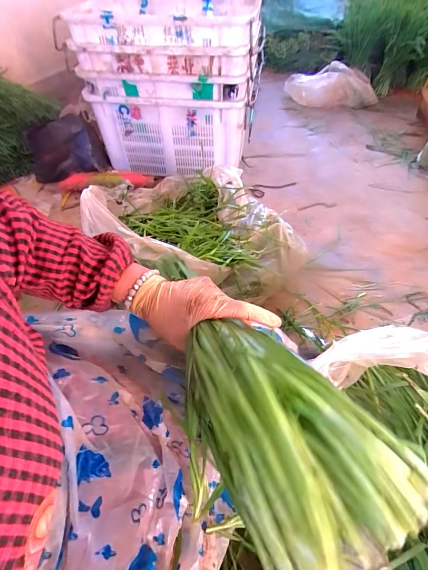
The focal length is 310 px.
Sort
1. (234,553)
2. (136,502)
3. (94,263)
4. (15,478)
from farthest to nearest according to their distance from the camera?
(234,553) > (94,263) > (136,502) > (15,478)

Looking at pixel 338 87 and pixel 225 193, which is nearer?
pixel 225 193

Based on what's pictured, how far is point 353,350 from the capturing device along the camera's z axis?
48.8 centimetres

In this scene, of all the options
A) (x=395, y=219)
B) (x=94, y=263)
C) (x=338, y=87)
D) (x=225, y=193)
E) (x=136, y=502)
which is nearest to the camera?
(x=136, y=502)

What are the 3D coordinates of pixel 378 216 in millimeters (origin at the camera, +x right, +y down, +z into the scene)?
(641, -267, 1197)

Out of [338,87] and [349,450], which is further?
[338,87]

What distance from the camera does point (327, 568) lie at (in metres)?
0.189

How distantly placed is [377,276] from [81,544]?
42.11 inches

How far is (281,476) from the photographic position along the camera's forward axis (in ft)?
0.751

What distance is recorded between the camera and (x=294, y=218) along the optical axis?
1.271 meters

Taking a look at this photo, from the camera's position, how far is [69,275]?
1.202 feet

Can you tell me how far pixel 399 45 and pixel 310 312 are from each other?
185.2cm

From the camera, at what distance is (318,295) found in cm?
99.6

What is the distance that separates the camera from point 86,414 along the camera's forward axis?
0.331 metres

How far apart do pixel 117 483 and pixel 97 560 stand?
0.063 meters

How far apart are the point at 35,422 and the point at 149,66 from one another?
1273 mm

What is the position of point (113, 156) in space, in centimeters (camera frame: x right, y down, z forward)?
(-48.0, -61.7, 146.7)

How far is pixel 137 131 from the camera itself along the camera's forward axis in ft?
4.366

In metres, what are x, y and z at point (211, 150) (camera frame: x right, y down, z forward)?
(-0.013, -0.587, 1.341)

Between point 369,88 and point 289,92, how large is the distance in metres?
0.484

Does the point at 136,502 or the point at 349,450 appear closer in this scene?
the point at 349,450

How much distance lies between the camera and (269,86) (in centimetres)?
205.9

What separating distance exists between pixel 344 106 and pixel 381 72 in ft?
0.832
